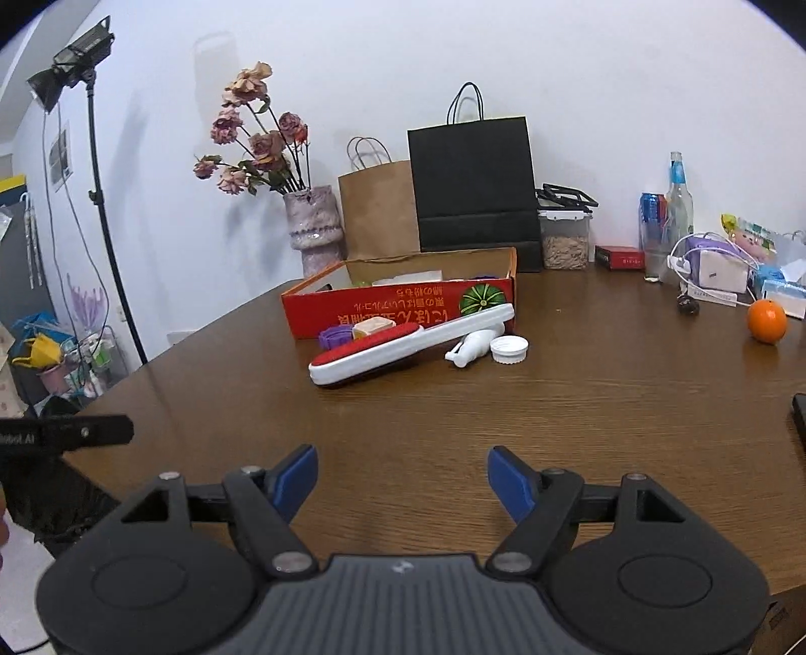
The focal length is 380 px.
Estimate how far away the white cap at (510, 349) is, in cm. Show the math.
Physical span ≈ 3.8 cm
Endpoints: (490, 349), (527, 349)
Apparent span = 527 - 490 = 37 px
Depth = focal length * physical span / apparent span = 380 * 3.8 / 37 = 39.0 cm
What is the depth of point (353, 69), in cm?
71.3
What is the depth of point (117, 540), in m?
0.049
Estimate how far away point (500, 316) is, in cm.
41.2
